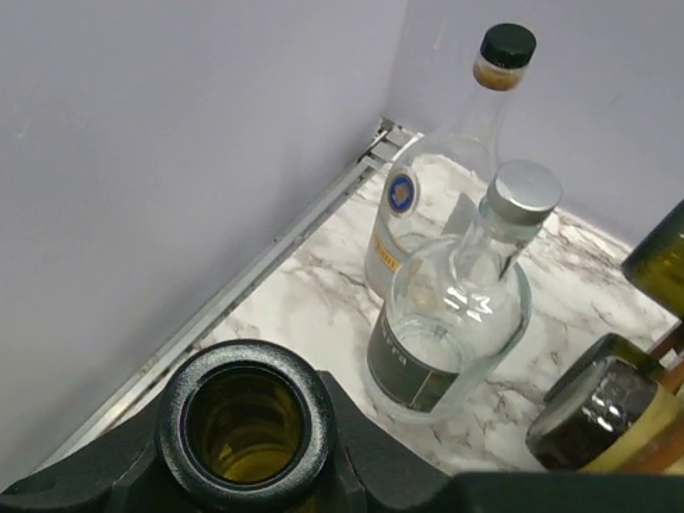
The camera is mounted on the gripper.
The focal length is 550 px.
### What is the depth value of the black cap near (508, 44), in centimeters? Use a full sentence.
The black cap near (508, 44) lies at roughly 29.8 cm from the camera.

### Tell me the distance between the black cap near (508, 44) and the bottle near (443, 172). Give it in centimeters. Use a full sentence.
Taking depth into account, the black cap near (508, 44) and the bottle near (443, 172) are 9.4 cm apart.

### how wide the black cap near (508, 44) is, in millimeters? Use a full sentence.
The real-world width of the black cap near (508, 44) is close to 28 mm.

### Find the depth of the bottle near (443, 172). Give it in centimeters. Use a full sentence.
Seen from the camera, the bottle near (443, 172) lies at a depth of 37.6 cm.

